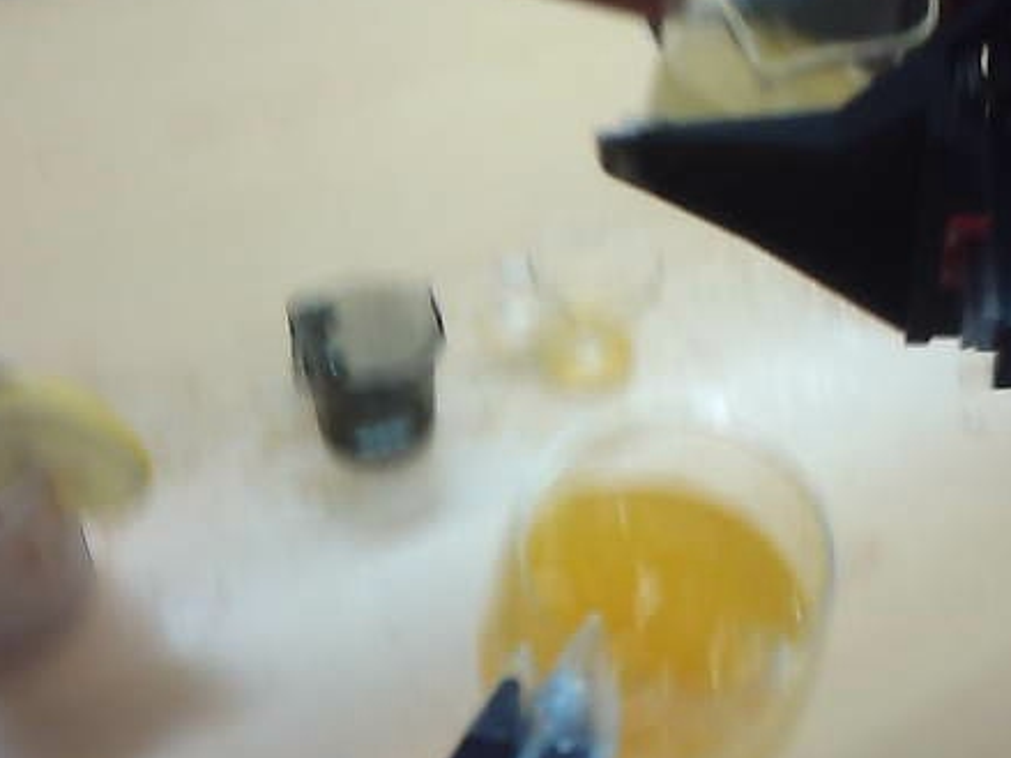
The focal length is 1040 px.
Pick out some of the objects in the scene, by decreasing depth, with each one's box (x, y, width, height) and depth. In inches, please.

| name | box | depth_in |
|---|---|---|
| small clear glass | [530, 230, 133, 162] | 21.0 |
| small clear glass | [288, 281, 156, 182] | 17.0 |

